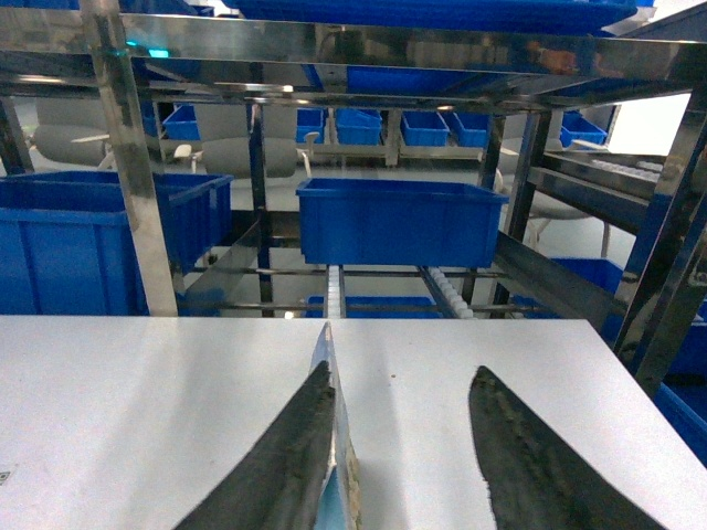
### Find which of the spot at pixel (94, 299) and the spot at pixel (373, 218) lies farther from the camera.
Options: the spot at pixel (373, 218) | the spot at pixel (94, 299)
the spot at pixel (373, 218)

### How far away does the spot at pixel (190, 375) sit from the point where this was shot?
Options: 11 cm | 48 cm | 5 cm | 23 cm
48 cm

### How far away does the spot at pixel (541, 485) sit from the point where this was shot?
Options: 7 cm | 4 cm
7 cm

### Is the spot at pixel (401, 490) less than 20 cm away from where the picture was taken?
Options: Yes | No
No

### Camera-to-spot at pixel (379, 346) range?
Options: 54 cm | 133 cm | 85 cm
54 cm

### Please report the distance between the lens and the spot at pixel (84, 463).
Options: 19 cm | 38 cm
38 cm

